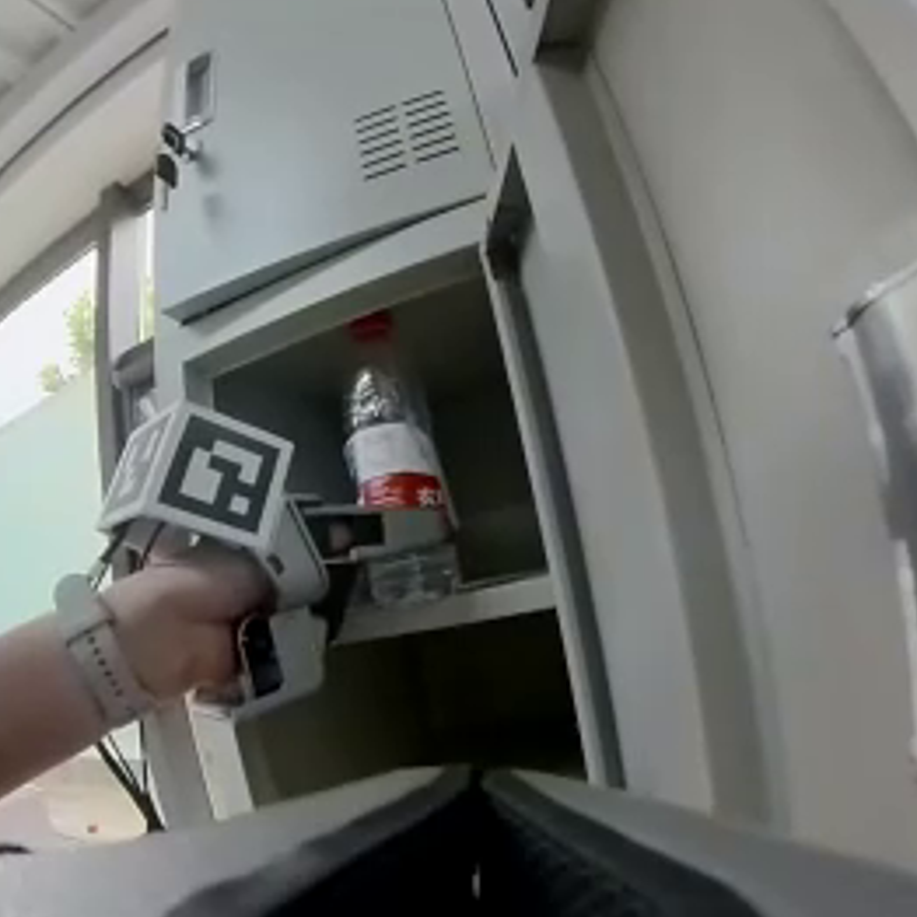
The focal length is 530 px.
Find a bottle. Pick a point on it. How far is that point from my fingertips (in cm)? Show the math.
Where the fingertips would meet: at (430, 761), depth ≈ 10.7 cm
Bottle: at (390, 428), depth ≈ 36.7 cm
Ahead = object depth − fingertip depth = 36.7 − 10.7 = 26.0 cm
Right of the fingertips ≈ -4.5 cm
Down from the fingertips ≈ -11.2 cm
Distance = √(ahead² + right² + down²) = √(26.0² + (-4.5)² + (-11.2)²) = 28.7 cm
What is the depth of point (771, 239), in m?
0.100
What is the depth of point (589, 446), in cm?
23.8
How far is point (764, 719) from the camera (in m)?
0.136
